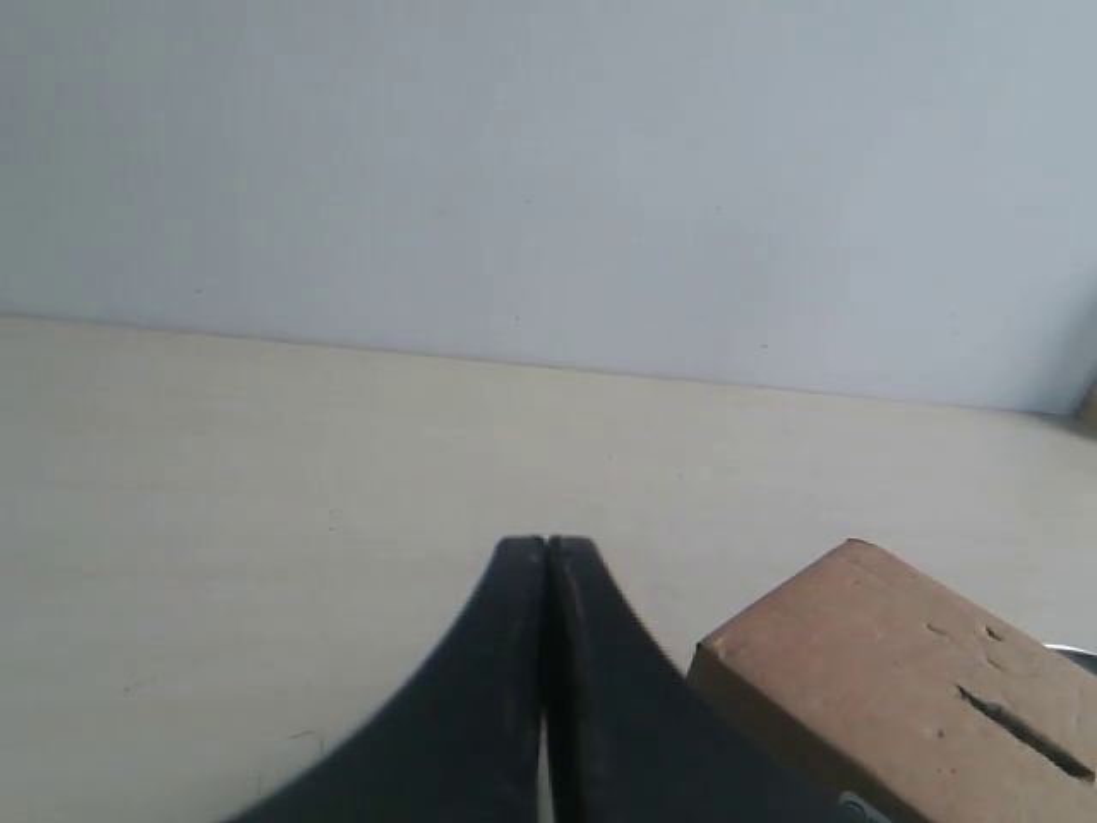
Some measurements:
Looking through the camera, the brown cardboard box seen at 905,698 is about 28 cm away.
